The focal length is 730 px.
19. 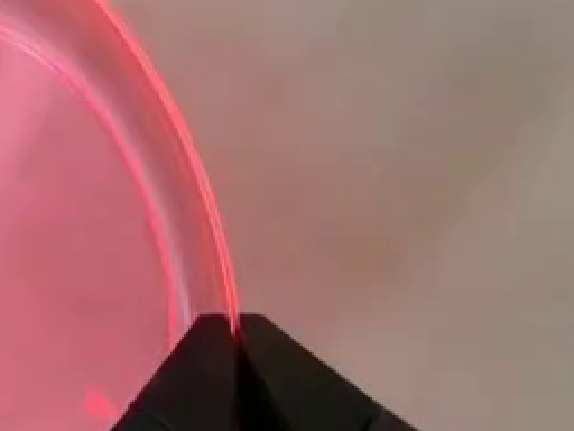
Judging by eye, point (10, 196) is 18.0 centimeters from the camera.
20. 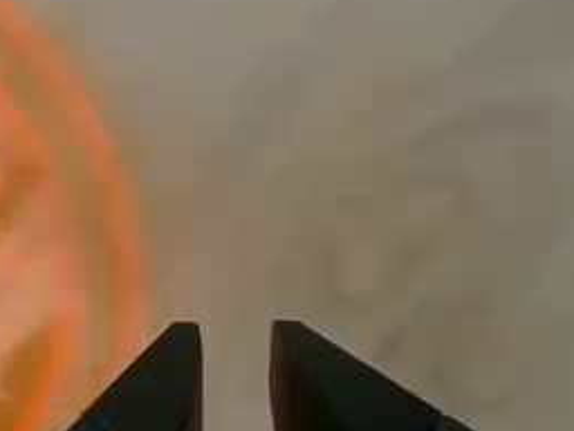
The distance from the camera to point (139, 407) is 7.3 centimeters.
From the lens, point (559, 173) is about 15.5 centimeters away.
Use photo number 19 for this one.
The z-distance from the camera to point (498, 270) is 16.4 centimeters.
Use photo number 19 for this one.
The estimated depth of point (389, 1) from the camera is 16.1 centimeters.
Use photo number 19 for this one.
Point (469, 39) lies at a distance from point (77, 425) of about 13.2 centimeters.
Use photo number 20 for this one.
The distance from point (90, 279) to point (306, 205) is 5.0 centimeters.
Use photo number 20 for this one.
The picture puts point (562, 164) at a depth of 15.5 centimeters.
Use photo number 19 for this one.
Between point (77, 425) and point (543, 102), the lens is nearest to point (543, 102).
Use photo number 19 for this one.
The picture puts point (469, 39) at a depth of 16.0 centimeters.
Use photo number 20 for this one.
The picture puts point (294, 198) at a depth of 15.5 centimeters.
